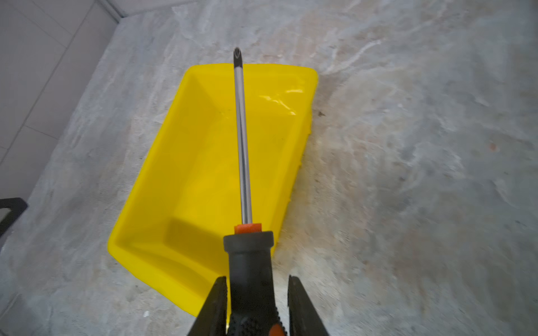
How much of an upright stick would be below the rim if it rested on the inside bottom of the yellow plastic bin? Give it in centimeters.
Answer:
about 6.7 centimeters
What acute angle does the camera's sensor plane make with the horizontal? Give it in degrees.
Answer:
about 25°
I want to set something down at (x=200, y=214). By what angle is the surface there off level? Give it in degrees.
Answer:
about 2°
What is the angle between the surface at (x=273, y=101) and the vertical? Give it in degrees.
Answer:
about 8°
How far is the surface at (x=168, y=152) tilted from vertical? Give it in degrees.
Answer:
about 8°
